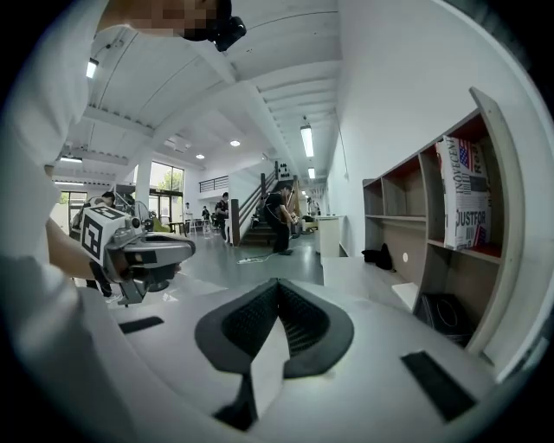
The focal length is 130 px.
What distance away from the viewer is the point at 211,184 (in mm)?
4559

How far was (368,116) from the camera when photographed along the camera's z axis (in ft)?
2.55

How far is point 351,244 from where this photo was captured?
1.86 metres

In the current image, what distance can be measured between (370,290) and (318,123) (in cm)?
284.1

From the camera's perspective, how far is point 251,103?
1.48 metres

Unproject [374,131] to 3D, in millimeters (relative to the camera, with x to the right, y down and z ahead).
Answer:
(711, -636, 755)

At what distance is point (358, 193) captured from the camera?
1.39 m

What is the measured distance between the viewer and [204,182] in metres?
4.60

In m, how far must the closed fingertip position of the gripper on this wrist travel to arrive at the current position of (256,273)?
1.97

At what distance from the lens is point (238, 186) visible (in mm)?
3704

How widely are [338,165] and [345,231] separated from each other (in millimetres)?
1286

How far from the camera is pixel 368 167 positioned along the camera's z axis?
39.93 inches

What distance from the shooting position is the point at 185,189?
4418mm

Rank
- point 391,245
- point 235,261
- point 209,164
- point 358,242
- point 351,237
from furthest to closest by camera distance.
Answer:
1. point 209,164
2. point 235,261
3. point 351,237
4. point 358,242
5. point 391,245

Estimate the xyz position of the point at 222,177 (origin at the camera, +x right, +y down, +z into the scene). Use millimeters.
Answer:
(-2068, -1410, 4447)

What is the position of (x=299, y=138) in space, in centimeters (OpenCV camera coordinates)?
(45.5, -185.4, 280.6)

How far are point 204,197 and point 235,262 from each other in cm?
343.0

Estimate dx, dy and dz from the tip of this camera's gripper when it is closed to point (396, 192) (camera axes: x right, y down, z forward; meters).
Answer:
(0.610, -0.177, 0.436)

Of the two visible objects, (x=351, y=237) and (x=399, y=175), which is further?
(x=351, y=237)

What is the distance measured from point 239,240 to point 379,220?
11.302ft

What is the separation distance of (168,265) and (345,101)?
2046mm

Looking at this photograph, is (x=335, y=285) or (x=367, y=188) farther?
(x=367, y=188)

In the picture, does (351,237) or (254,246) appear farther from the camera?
(254,246)

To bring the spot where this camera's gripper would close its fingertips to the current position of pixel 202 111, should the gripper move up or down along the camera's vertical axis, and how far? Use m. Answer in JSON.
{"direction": "up", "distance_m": 1.587}

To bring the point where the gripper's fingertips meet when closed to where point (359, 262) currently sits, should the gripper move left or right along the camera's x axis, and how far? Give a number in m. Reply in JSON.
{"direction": "right", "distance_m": 0.593}

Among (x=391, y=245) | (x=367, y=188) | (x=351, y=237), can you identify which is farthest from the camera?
(x=351, y=237)

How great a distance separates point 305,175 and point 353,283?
4073 millimetres
